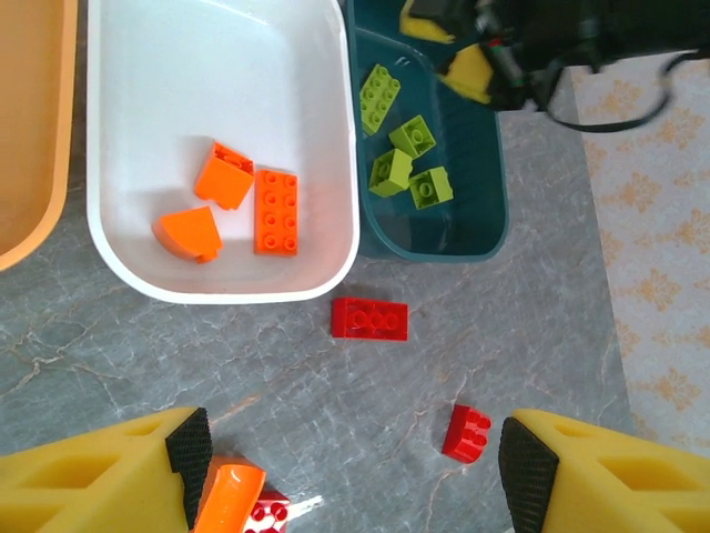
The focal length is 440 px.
Which way should the camera pan to push the orange tub at pixel [38, 28] out of the frame as quickly as possible: right or left?
Answer: right
Suppose the small orange lego at pixel [225, 180] gets flicked horizontally so it crosses the whole picture before leaving. Does it go right or left?
Answer: right
